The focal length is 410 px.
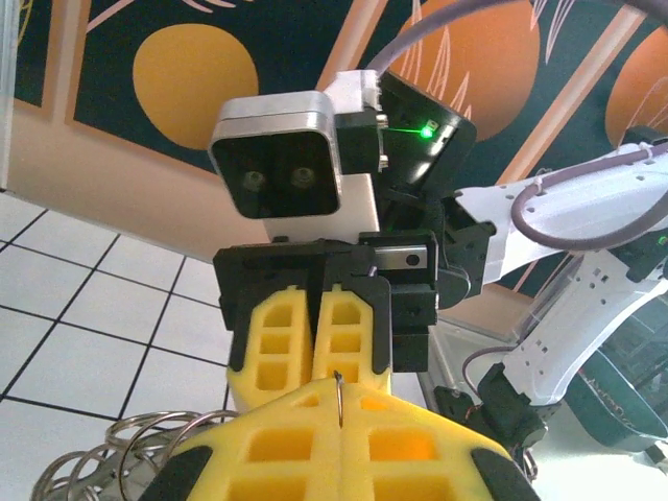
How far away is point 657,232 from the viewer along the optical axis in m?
0.36

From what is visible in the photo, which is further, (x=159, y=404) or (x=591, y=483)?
(x=591, y=483)

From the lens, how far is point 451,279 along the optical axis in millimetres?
271

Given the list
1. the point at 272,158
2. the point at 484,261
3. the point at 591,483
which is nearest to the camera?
the point at 272,158

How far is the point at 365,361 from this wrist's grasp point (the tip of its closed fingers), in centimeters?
4.3

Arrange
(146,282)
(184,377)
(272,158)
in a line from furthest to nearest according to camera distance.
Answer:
(146,282)
(184,377)
(272,158)

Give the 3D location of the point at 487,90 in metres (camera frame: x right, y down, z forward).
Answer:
(0.239, -0.249, 0.628)

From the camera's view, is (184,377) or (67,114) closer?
(184,377)

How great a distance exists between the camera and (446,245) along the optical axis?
0.900 ft

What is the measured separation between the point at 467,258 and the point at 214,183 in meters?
0.50

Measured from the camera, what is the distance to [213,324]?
1.827 feet

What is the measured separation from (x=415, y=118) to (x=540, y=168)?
22.79 inches

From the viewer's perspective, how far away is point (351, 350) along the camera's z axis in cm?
14.5

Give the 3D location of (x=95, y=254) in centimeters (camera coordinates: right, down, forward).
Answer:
(-32.3, 0.2, 56.0)

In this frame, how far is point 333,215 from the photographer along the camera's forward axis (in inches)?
7.28

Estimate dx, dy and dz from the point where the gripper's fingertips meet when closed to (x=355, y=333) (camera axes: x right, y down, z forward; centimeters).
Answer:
(0.7, -0.6, 5.0)

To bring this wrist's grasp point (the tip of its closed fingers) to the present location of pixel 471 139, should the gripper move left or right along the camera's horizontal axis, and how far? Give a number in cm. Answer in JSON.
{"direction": "right", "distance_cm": 8.2}

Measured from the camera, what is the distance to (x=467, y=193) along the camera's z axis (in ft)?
1.06

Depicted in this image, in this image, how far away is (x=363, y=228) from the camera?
0.624ft

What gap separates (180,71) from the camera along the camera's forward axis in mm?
585

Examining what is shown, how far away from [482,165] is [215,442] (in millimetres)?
707

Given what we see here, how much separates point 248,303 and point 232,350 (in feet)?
0.07

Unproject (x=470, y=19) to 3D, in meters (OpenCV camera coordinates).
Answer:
(0.194, -0.328, 0.574)

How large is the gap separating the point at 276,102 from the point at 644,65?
28.94 inches

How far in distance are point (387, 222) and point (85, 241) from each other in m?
0.48

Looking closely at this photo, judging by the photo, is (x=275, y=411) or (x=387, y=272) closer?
(x=275, y=411)

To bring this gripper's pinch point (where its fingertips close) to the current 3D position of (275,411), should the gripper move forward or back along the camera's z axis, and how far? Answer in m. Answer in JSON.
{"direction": "back", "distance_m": 0.018}
